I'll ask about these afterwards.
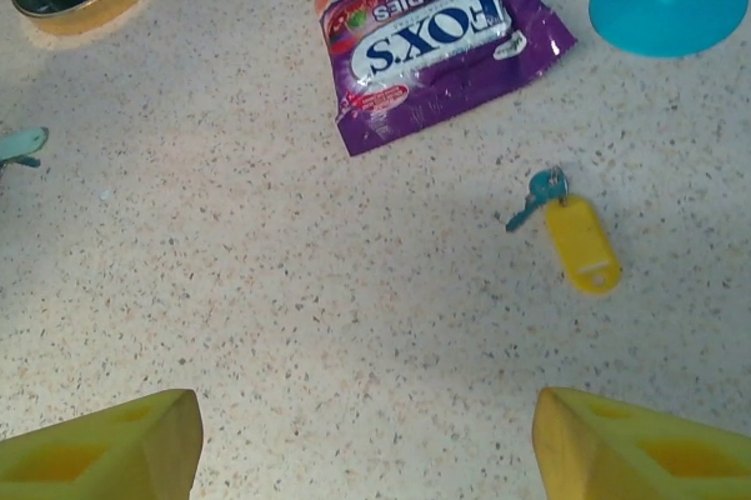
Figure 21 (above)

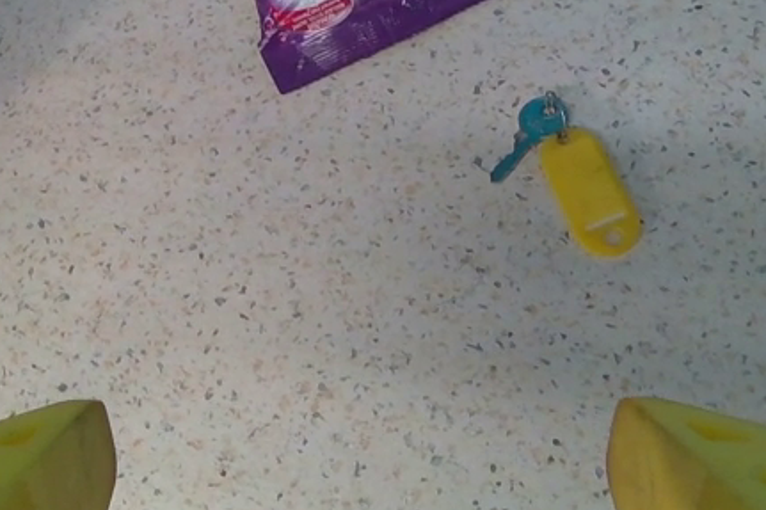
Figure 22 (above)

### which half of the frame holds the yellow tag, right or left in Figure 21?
right

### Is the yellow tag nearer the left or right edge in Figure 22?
right

